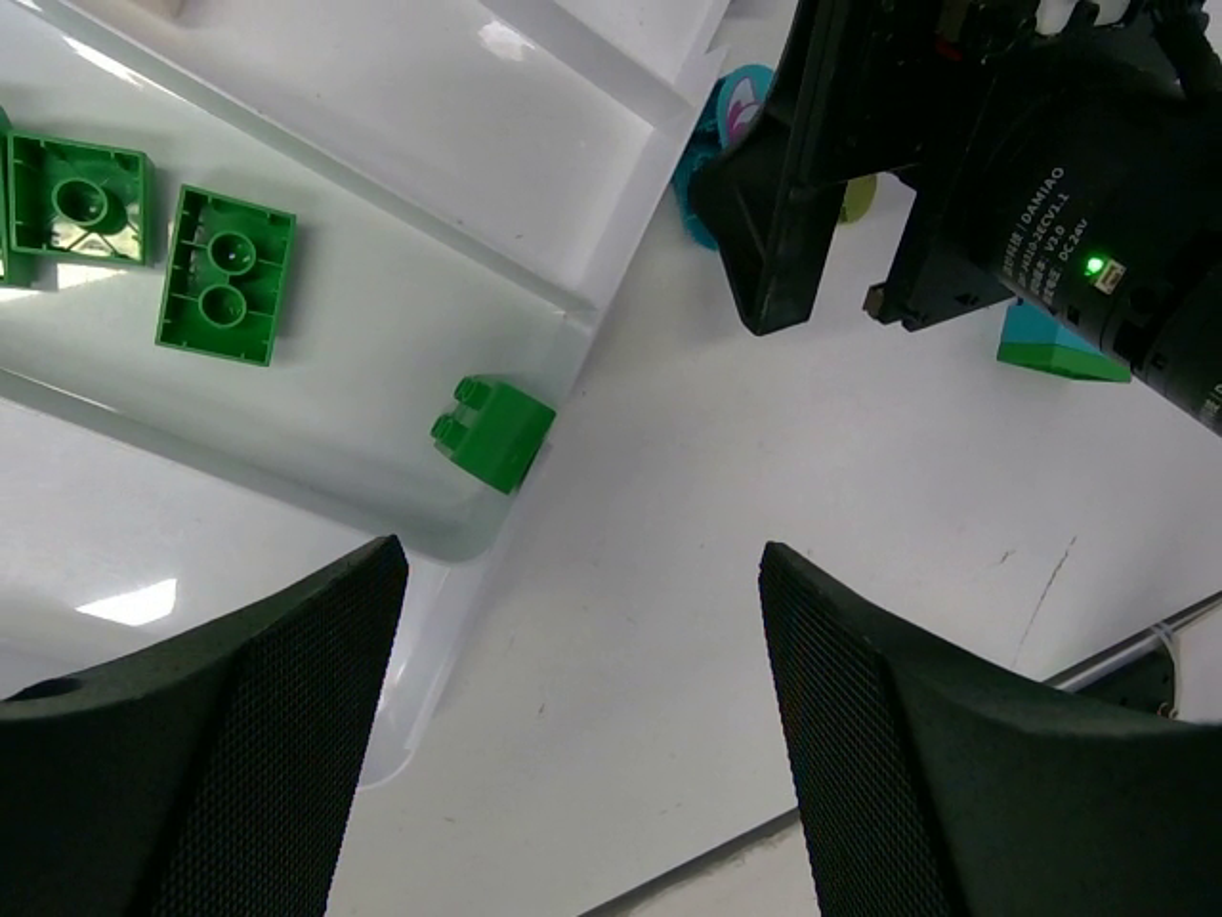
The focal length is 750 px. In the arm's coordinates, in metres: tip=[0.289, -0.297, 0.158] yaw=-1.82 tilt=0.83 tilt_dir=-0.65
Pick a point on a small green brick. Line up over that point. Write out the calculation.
Small green brick: at (493, 428)
Where the gripper would land: (462, 475)
Offset right in the image ≈ 0.011 m
Offset up in the image ≈ 0.015 m
Image right, in the arm's axes = (cos(yaw), sin(yaw)) = (cos(-1.82), sin(-1.82)) = (-0.247, -0.969)
Image up, in the arm's axes = (-sin(yaw), cos(yaw)) = (0.969, -0.247)
Move = offset right × image right + offset up × image up = 0.011 × (-0.247, -0.969) + 0.015 × (0.969, -0.247) = (0.012, -0.014) m
Target = tip + move = (0.289, -0.297) + (0.012, -0.014) = (0.301, -0.311) m
Length of the move = √(0.012² + (-0.014)²) = 0.018 m
Already lined up (within 0.02 m)? 0.018 < 0.02, so yes
